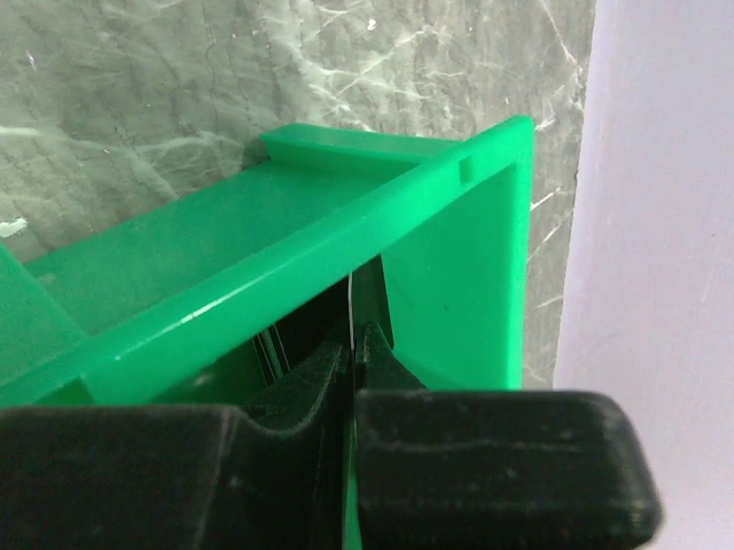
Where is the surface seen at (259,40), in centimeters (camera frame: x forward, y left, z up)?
(14.3, 3.7, 7.4)

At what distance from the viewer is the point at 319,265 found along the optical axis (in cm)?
7.8

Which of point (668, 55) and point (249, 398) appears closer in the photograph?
point (249, 398)

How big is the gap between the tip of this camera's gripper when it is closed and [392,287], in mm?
39

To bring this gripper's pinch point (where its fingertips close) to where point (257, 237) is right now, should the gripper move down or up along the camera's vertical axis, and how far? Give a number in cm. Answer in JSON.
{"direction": "up", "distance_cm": 2.5}

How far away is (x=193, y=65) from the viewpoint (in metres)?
0.13

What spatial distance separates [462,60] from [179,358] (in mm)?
214

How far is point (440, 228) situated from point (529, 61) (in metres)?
0.18

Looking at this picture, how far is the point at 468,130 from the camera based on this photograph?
0.808 ft

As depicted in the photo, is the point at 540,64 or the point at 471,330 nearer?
the point at 471,330

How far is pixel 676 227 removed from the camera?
1.249 ft

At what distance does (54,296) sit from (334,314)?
3.27 inches

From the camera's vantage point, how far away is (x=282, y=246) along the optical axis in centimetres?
7.4

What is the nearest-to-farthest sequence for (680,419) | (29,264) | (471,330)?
(29,264), (471,330), (680,419)

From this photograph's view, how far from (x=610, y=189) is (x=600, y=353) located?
0.18 metres

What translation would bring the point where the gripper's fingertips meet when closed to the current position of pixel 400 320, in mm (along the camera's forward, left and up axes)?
(43, -14, -4)

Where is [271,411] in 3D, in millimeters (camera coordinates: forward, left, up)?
(74, 17, -23)

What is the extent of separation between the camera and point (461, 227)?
14.6 cm

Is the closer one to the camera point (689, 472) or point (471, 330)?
point (471, 330)

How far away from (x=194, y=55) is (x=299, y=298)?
0.10 metres

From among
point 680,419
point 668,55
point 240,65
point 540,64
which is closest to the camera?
point 240,65

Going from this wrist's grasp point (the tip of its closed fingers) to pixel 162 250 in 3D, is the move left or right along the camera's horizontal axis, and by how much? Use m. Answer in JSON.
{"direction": "left", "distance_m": 0.046}

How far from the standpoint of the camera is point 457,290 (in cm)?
16.2

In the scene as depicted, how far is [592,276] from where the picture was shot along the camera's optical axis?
1.480 feet

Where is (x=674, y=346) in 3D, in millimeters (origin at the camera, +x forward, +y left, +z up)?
(422, -283, -71)

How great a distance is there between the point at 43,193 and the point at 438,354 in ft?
0.47

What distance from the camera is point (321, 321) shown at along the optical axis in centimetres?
15.8
